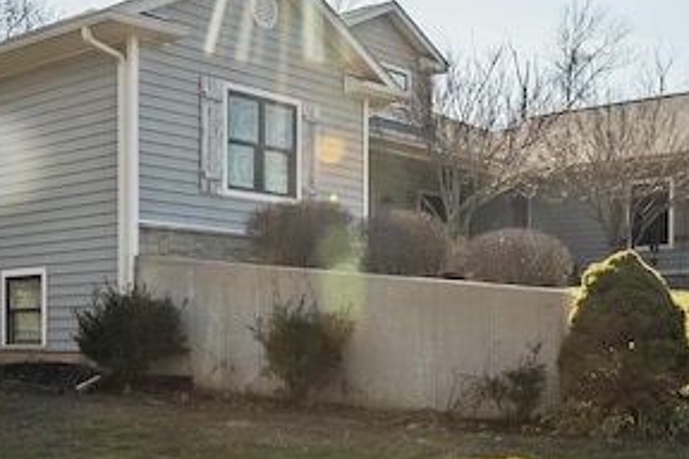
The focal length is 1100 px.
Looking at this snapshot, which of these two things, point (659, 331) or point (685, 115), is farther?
point (685, 115)

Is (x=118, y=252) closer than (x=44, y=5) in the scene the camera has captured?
Yes

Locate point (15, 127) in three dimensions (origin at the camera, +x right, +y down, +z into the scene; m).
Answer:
(-4.13, -1.27, 13.61)

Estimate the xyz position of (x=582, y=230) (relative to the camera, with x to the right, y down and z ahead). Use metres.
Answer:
(4.80, 0.01, 22.38)

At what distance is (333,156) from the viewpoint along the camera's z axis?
596 inches

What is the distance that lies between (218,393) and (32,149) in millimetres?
4346

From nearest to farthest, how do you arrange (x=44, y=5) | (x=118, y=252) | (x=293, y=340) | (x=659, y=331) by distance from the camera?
(x=659, y=331)
(x=293, y=340)
(x=118, y=252)
(x=44, y=5)

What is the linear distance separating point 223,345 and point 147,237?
188cm

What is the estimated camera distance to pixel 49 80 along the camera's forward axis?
13164 mm

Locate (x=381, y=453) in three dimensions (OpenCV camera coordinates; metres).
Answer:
(0.26, 1.60, 7.96)

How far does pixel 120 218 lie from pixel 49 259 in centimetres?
146

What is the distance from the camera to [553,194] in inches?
834

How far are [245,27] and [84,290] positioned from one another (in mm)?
3881

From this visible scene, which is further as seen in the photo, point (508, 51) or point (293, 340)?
point (508, 51)

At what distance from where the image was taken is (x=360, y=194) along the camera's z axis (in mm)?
15634

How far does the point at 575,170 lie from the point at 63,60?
34.1 feet

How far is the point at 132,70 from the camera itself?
482 inches

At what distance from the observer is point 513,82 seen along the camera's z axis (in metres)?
20.4

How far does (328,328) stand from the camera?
33.3ft

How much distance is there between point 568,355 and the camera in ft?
28.6

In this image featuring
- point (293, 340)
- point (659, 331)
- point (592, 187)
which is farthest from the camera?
point (592, 187)

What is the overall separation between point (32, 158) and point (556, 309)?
714cm

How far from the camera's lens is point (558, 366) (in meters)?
8.91
